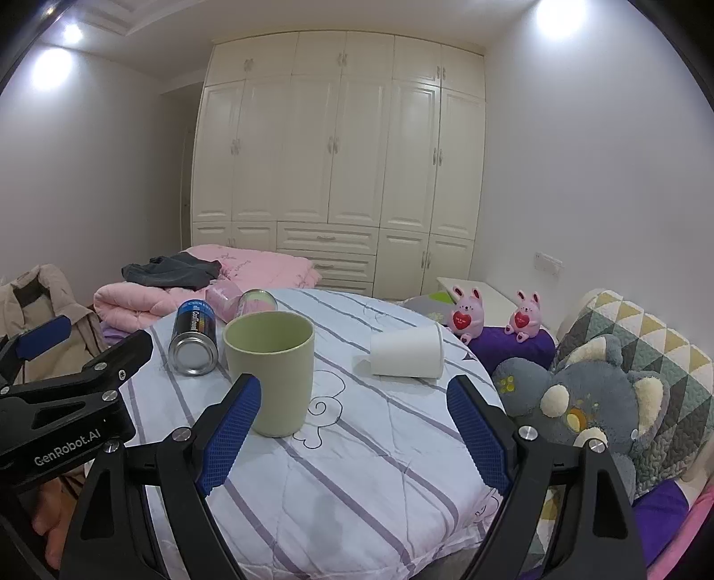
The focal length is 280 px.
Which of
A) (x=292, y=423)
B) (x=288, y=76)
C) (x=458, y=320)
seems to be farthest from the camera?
(x=288, y=76)

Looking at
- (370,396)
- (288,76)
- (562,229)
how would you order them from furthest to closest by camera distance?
1. (288,76)
2. (562,229)
3. (370,396)

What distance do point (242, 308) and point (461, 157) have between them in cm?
211.3

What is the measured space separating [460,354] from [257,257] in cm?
134.5

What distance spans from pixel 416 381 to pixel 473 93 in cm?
238.8

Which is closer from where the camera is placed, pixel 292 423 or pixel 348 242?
pixel 292 423

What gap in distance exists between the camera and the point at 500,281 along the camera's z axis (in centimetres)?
163.9

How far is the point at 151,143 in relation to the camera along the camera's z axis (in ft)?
6.99

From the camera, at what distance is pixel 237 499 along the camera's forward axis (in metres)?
0.16

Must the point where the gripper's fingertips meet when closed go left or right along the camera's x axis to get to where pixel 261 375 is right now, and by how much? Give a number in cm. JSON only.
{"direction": "left", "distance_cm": 6.8}

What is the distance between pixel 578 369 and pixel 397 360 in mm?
607

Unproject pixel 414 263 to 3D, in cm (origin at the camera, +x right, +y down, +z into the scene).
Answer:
(49.3, -33.8, 212.0)

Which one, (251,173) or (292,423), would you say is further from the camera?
(251,173)

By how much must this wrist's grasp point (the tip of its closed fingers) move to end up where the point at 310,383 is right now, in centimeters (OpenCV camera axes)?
(-3.8, 3.2, 10.5)

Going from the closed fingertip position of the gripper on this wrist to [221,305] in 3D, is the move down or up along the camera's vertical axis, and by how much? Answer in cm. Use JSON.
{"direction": "up", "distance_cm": 3.7}

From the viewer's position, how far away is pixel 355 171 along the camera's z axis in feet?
6.14

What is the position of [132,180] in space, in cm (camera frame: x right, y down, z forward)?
(-237.6, -135.3, 203.6)

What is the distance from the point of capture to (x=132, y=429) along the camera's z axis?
7.5cm

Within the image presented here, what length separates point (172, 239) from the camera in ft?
10.12

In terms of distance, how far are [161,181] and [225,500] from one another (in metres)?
3.70

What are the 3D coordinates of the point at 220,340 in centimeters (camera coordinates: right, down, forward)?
(-19.8, 5.2, 37.9)

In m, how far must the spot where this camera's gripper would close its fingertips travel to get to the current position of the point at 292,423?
0.13

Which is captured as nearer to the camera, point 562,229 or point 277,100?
point 562,229

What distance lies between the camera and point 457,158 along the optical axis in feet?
5.93

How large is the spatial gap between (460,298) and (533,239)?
919 millimetres

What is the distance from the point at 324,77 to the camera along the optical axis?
1.57 meters

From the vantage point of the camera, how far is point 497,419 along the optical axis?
7.6cm
